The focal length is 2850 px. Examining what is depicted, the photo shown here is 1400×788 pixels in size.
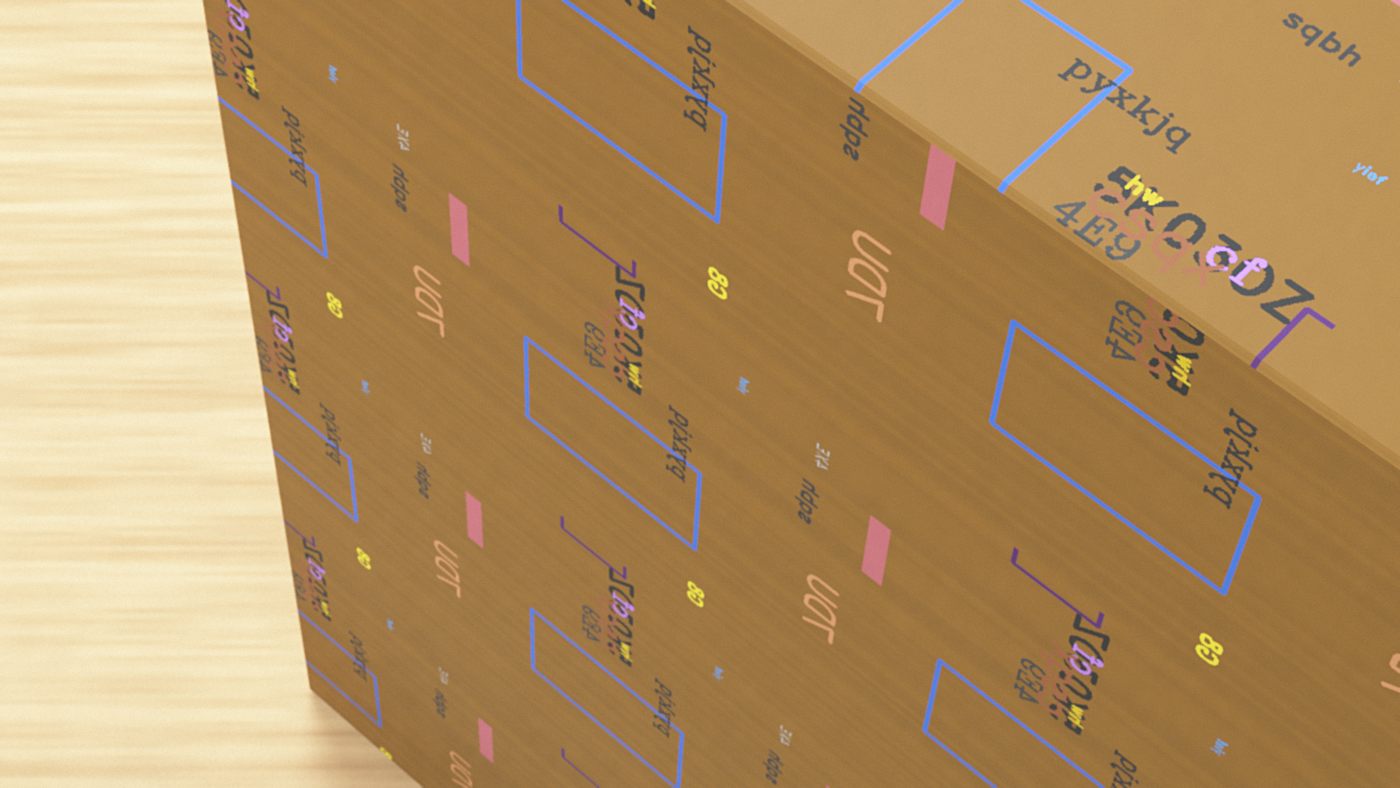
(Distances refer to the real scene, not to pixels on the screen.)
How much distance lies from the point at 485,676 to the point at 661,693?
6.1 centimetres

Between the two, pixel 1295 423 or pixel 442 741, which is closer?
pixel 1295 423

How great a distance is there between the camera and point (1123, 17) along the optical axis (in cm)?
31.6

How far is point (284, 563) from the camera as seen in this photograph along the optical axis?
59.9 centimetres

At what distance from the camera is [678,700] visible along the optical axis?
45.0 cm

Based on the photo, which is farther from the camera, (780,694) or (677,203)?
(780,694)

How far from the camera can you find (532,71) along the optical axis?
35.7 cm

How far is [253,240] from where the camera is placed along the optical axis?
1.492 ft

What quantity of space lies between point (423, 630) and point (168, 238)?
0.171 metres

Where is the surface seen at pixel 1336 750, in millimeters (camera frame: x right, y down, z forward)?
(72, 41, 325)

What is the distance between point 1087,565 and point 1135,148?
57mm

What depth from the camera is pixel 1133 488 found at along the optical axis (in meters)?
0.320

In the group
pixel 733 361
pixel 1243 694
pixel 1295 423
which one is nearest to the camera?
pixel 1295 423

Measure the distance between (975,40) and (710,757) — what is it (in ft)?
0.572

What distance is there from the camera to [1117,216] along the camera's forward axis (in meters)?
0.300

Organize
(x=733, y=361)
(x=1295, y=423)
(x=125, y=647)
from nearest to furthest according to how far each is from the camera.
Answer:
(x=1295, y=423)
(x=733, y=361)
(x=125, y=647)

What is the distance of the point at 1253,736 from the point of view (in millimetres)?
335

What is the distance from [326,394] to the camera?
474 mm

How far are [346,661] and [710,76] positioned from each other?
0.252m

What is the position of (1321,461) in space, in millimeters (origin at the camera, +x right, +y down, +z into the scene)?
(64, 7, 292)

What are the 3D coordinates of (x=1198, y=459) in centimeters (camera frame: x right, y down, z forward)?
(5.4, 0.7, 30.8)

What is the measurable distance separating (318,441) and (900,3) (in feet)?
0.662

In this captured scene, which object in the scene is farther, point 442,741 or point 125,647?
point 125,647
